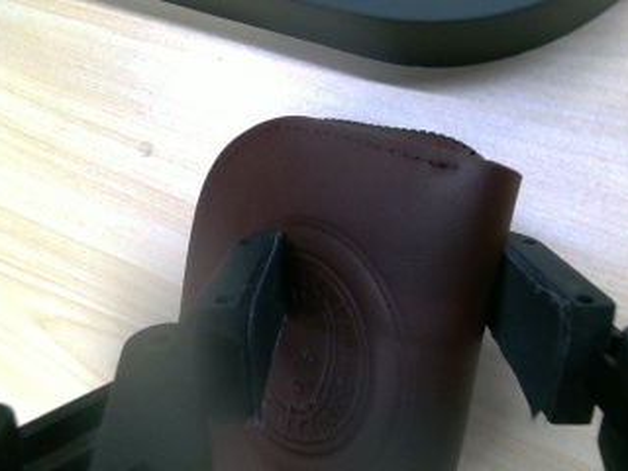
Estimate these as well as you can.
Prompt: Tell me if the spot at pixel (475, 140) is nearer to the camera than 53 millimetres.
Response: No

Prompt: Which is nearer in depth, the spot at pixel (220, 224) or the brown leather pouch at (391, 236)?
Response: The brown leather pouch at (391, 236)

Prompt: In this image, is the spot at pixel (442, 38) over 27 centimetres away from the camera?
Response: No

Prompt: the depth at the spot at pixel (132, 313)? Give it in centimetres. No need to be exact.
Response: 16 centimetres

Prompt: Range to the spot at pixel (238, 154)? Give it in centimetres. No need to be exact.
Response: 11 centimetres

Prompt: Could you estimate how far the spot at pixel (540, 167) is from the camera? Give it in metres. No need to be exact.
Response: 0.12 metres

